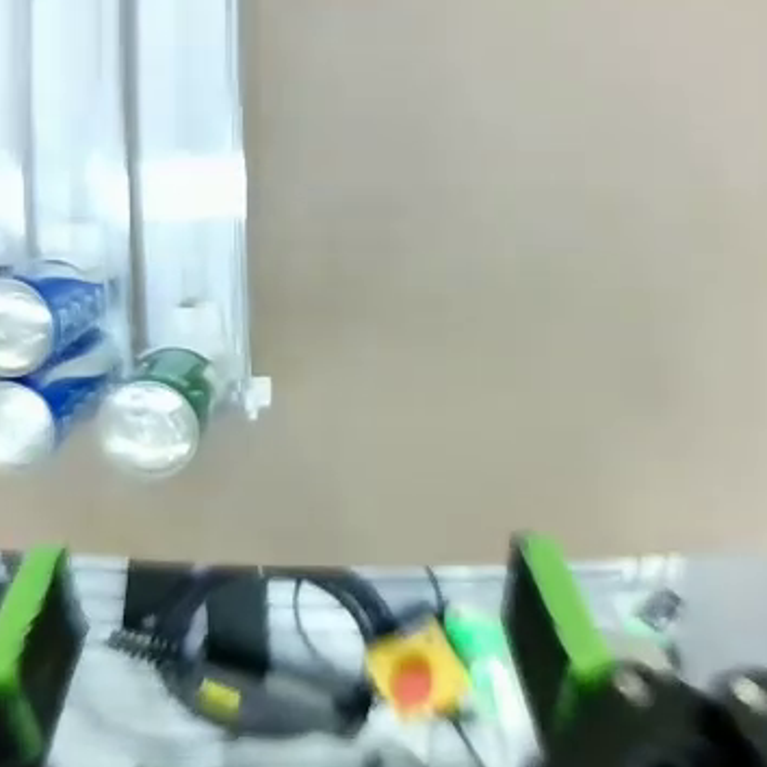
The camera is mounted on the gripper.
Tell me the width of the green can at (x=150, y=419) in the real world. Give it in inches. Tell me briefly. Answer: About 1.9 inches, judging by the image.
